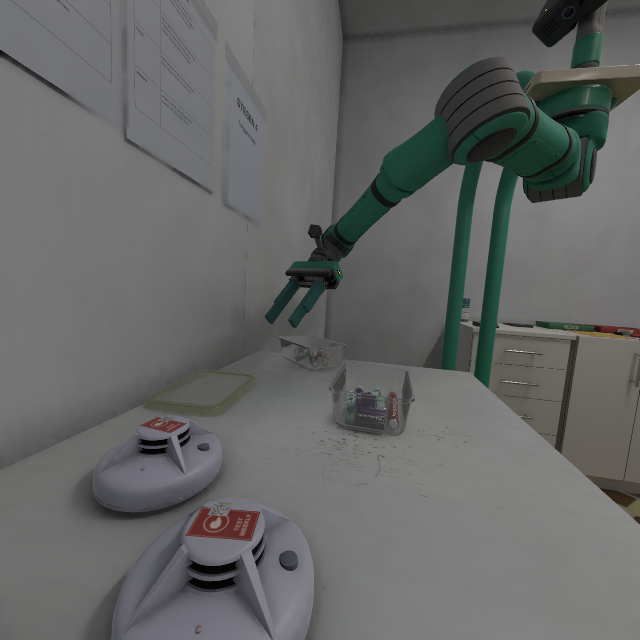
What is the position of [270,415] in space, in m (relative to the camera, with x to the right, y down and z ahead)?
(-0.067, 0.129, 0.389)

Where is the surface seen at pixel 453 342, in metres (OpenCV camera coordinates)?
(0.565, 0.095, 1.217)

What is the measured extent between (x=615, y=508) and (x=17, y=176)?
0.62 metres

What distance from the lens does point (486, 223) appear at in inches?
73.29

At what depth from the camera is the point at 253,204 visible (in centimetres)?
76.7

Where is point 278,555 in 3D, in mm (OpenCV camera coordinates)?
(-22, 127, 155)

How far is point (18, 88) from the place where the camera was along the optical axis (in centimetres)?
26.6

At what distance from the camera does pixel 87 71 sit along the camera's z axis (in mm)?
323

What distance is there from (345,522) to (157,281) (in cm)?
42.2

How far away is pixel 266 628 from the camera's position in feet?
0.41

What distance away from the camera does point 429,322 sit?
1.98m

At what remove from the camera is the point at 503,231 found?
3.757ft

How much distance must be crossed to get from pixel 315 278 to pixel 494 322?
2.976 feet

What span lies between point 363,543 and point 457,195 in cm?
212.4

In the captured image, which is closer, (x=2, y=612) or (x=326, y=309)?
(x=2, y=612)

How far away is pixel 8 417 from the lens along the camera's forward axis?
27.8 centimetres

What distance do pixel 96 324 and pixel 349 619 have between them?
392mm

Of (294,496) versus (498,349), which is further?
(498,349)

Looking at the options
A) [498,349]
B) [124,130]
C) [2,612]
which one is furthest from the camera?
[498,349]

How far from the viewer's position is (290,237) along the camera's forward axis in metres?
1.12

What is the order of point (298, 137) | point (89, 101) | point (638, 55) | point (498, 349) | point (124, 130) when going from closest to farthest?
point (89, 101) → point (124, 130) → point (298, 137) → point (498, 349) → point (638, 55)

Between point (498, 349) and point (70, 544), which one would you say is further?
point (498, 349)

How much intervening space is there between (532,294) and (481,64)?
1.88 m
